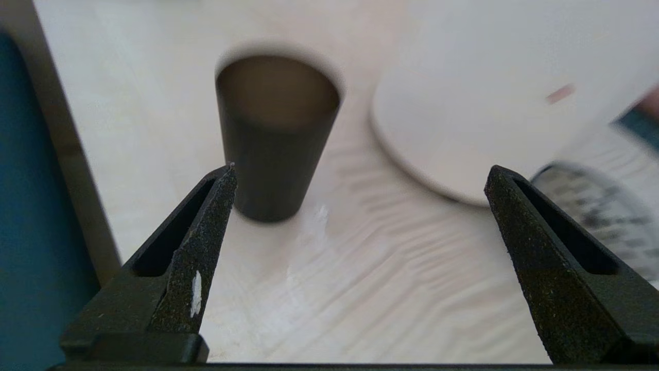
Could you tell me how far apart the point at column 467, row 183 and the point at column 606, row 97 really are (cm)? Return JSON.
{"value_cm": 11.8}
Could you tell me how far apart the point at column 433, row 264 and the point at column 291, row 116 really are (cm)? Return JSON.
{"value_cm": 17.9}
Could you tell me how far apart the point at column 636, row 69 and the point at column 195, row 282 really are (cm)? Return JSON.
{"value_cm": 29.1}
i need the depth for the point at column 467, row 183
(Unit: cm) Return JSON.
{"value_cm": 31.2}
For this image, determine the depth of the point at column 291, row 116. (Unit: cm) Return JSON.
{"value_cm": 22.3}
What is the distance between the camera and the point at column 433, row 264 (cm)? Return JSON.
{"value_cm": 29.6}
